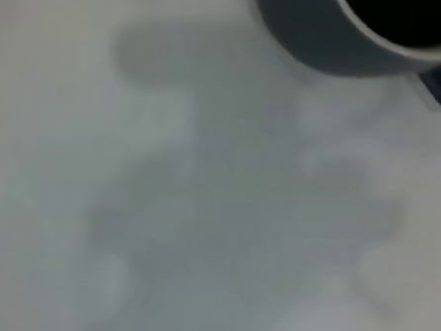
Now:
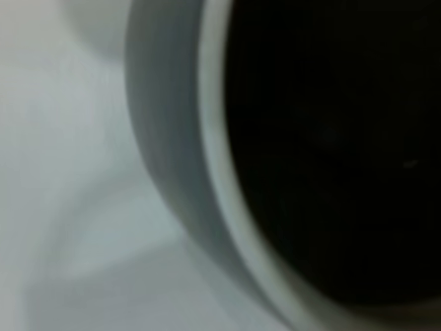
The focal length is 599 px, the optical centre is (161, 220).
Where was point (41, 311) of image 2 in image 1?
out of view
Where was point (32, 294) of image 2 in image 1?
out of view
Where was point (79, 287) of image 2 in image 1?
out of view
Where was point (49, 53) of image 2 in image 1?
out of view
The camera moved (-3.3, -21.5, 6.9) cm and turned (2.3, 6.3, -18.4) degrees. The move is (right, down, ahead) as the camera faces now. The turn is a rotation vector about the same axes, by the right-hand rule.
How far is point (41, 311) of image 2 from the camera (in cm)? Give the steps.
In image 1: out of view, so can't triangulate
Depth ≈ 17.8 cm
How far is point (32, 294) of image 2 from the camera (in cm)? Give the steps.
In image 1: out of view, so can't triangulate
Depth ≈ 17.6 cm
